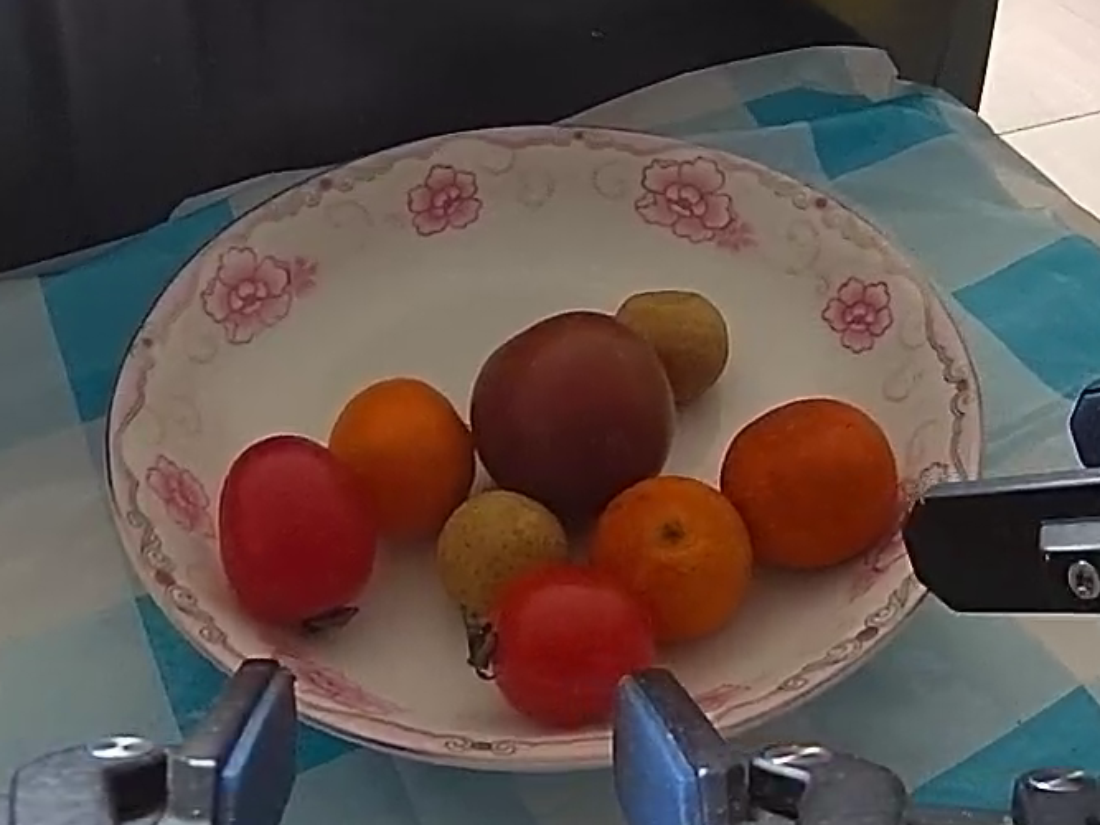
What width must the gripper clear to close on the orange fruit @ 673,538? Use inches.

1.2

From where this photo was taken, how far away is the dark red-brown round fruit @ 573,411? Use inches.

9.0

Estimate the camera's range to the orange fruit @ 673,538. Use inches.

8.4

